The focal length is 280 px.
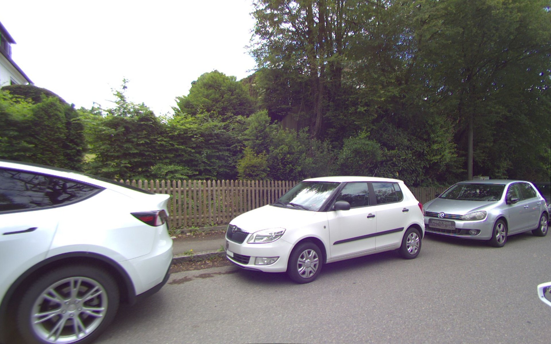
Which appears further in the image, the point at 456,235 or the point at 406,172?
the point at 406,172

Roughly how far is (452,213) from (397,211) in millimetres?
2336

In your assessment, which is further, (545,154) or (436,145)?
(545,154)

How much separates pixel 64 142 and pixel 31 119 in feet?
2.38

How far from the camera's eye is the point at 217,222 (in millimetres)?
6753

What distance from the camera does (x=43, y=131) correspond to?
616 centimetres

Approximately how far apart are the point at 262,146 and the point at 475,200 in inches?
210

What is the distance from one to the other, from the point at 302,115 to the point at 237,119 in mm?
2456

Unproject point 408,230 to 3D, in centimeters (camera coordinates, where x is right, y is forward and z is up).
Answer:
(244, 528, -100)

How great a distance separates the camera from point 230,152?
8.69m

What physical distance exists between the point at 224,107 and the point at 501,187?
8065 mm

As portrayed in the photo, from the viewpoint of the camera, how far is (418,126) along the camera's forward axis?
10.6 m

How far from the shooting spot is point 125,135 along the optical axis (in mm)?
6991

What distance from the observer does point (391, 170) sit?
9.87 meters

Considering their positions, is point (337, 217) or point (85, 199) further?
point (337, 217)

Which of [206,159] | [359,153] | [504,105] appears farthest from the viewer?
[504,105]

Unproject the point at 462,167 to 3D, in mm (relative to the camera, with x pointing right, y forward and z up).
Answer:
(9240, 14146, 318)

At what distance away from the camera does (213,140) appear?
840cm

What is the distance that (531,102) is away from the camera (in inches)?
604

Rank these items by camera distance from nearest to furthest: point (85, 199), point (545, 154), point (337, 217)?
point (85, 199)
point (337, 217)
point (545, 154)

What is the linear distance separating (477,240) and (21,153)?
10.4 meters

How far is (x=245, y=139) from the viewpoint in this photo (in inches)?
344

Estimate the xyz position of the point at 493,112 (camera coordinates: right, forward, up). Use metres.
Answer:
(9.47, 12.42, 2.60)
